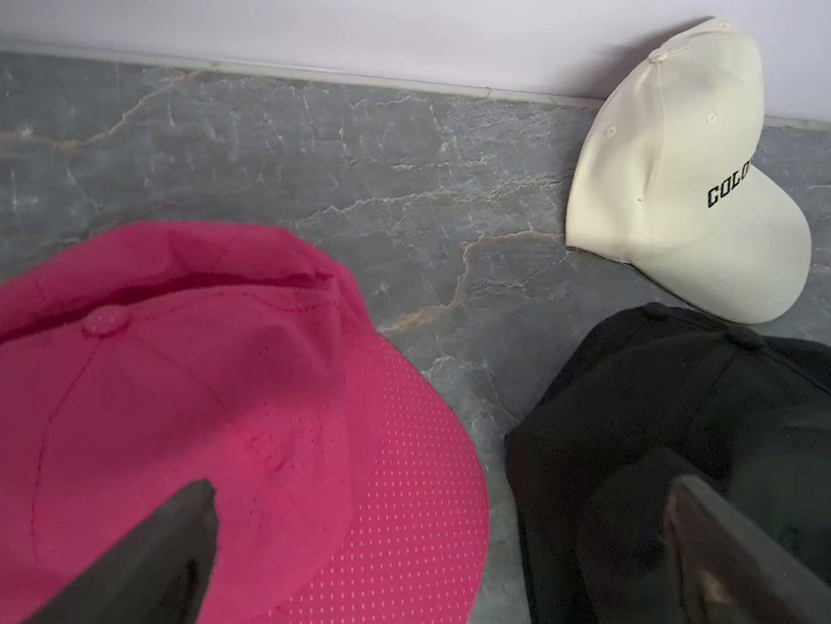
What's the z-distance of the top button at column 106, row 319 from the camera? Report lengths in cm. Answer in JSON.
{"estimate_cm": 19.4}
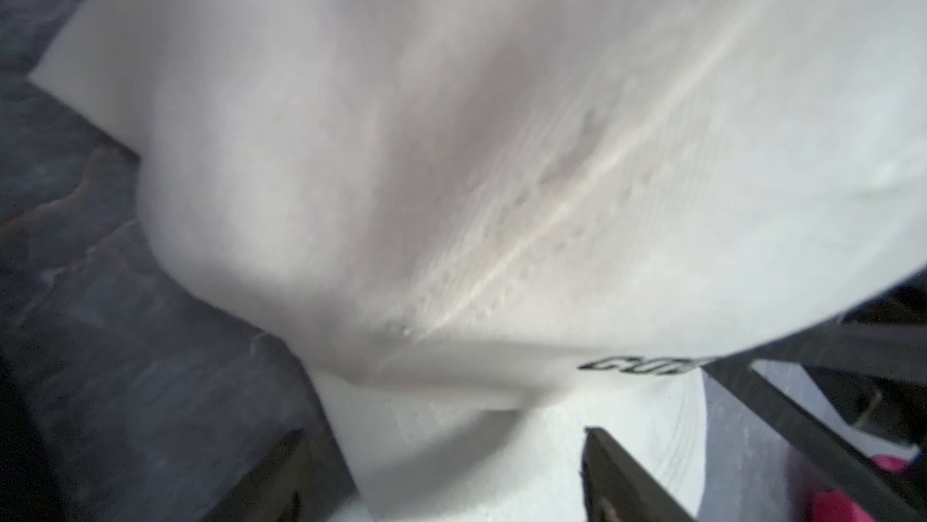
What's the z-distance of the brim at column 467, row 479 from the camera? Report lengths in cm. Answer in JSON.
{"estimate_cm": 10.4}
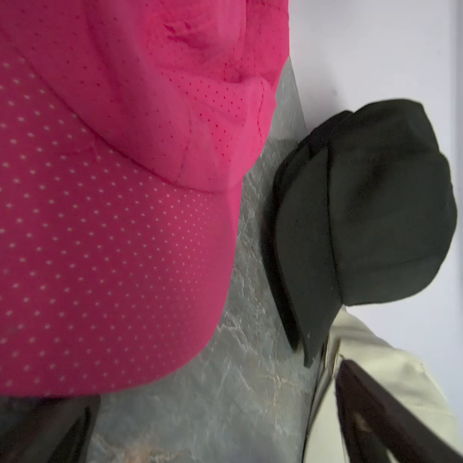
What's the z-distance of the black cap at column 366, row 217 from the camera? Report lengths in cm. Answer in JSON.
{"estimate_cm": 22.2}
